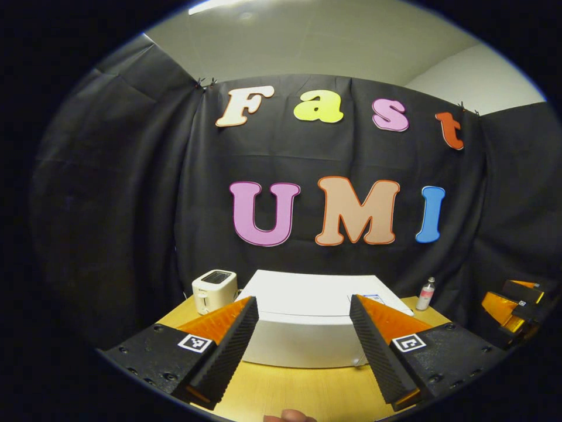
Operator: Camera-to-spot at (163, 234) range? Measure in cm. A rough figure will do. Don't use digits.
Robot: seventy-three centimetres
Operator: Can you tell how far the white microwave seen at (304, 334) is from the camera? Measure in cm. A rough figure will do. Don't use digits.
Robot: twenty-eight centimetres
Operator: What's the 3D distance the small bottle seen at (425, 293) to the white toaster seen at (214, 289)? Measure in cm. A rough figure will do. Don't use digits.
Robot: seventy-nine centimetres
